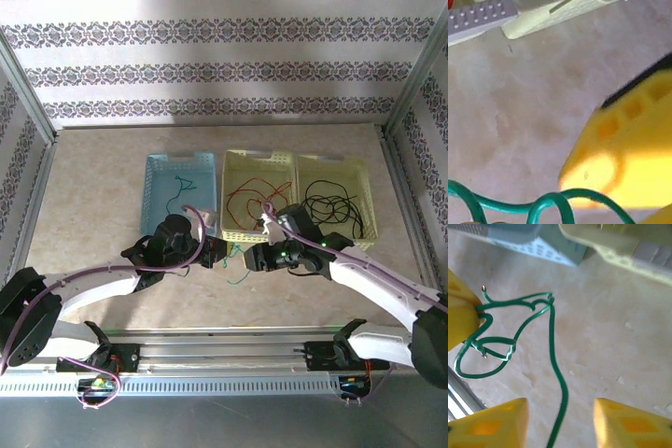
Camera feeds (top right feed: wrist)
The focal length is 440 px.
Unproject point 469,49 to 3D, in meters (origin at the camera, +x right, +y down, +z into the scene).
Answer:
(-0.061, -0.042, 0.293)

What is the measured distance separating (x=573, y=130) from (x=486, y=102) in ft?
0.273

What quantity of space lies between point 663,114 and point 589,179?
0.117ft

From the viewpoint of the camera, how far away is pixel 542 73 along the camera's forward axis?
1.114ft

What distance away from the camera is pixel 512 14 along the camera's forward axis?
0.674 feet

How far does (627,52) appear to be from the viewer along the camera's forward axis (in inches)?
17.55

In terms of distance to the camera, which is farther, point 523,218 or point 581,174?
point 523,218

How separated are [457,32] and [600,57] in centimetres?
24.4

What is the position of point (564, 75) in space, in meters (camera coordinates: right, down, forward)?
(0.003, -0.030, 0.360)

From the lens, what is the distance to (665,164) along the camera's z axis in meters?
0.171

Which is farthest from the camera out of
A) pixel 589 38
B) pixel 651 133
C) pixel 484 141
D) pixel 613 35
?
pixel 613 35

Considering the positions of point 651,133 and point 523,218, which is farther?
point 523,218

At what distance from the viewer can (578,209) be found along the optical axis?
31.6 centimetres

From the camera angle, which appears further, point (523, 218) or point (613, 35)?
point (613, 35)

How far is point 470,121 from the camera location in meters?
0.273

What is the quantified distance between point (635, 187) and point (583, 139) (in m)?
0.026

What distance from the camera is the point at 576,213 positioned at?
0.313m

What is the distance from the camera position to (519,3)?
0.699 ft

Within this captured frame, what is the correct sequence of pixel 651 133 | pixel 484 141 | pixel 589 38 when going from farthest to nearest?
pixel 589 38, pixel 484 141, pixel 651 133

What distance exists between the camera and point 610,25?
442 millimetres

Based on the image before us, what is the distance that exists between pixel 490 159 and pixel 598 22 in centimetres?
20.7

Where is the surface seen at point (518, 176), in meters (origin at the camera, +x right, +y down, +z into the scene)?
(-0.027, 0.042, 0.286)

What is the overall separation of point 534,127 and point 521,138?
0.017 m
